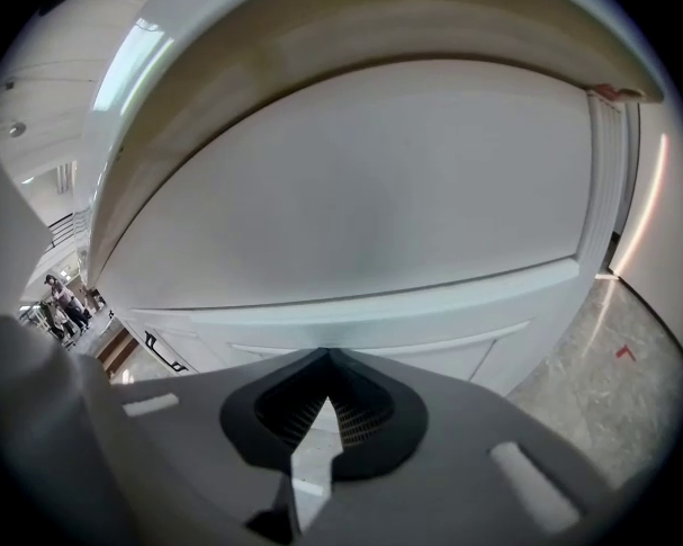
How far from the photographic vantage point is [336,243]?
84 mm

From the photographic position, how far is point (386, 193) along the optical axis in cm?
6.9

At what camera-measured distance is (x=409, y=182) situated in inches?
2.57

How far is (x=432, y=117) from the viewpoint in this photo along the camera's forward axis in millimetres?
49

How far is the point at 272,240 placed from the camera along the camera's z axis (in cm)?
8.9

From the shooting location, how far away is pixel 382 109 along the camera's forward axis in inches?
2.03

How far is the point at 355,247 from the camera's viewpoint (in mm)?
84

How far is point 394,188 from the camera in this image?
0.223ft
